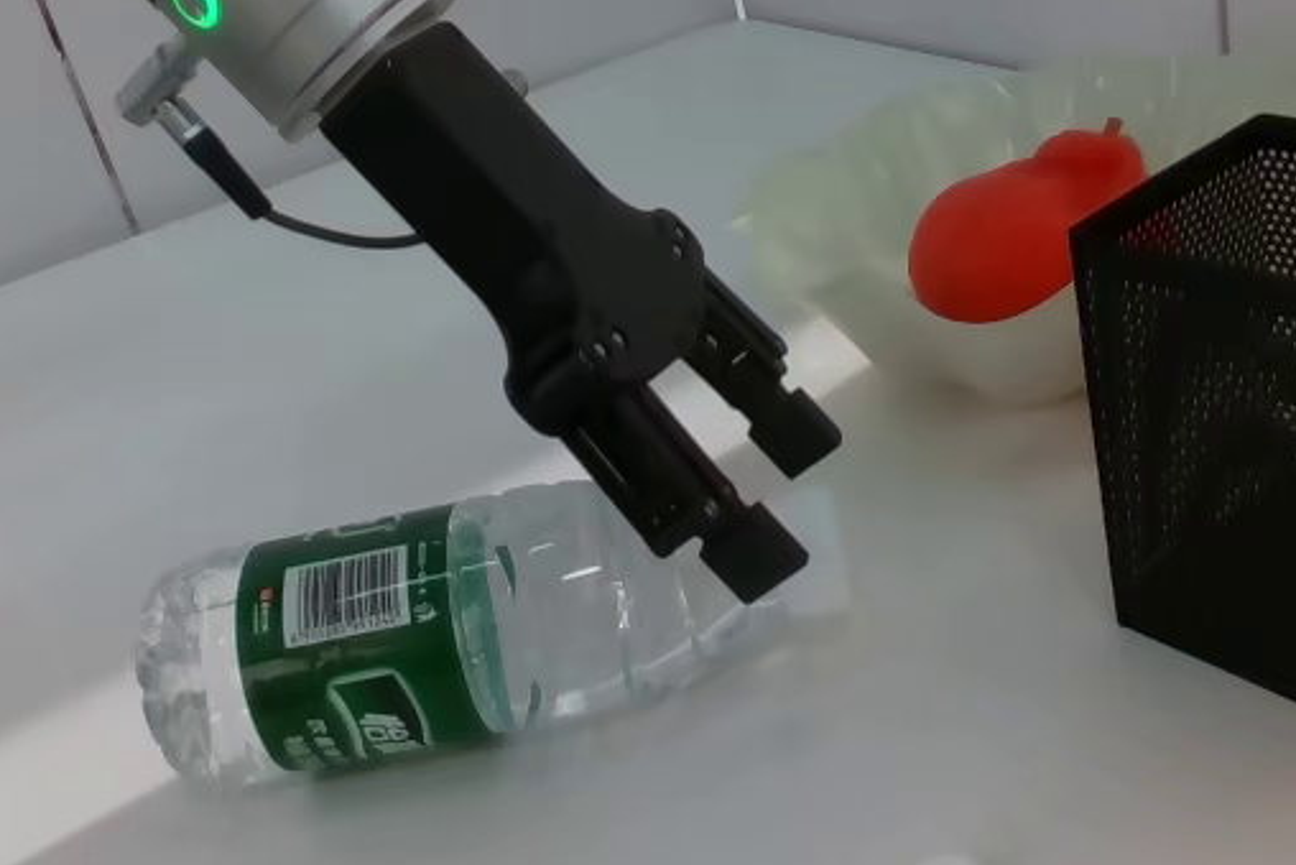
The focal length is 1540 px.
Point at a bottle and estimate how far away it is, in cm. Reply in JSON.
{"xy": [478, 621], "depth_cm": 37.1}
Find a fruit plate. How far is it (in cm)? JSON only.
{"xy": [835, 213], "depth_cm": 58.4}
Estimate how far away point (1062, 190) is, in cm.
49.0
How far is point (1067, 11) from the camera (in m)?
0.736
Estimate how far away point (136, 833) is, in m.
0.397
